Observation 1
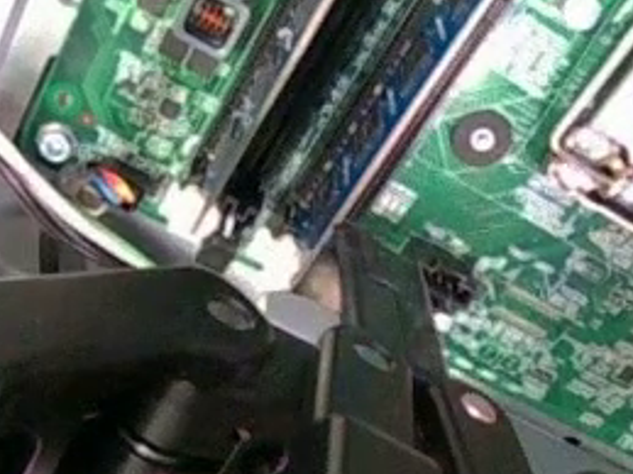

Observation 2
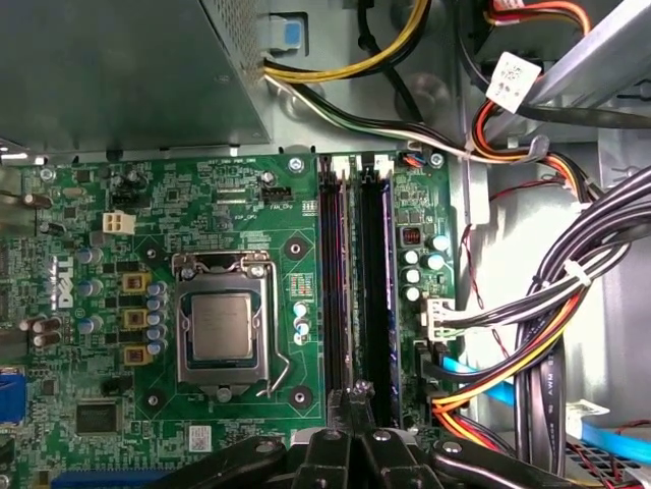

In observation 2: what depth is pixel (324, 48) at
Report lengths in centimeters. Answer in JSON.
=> {"result_cm": 22.4}
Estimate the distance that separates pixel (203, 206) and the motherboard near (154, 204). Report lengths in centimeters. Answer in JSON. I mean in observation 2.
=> {"result_cm": 2.7}
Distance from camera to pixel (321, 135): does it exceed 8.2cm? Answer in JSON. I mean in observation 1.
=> {"result": true}
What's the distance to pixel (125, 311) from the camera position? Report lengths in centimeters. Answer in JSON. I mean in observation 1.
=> {"result_cm": 10.8}
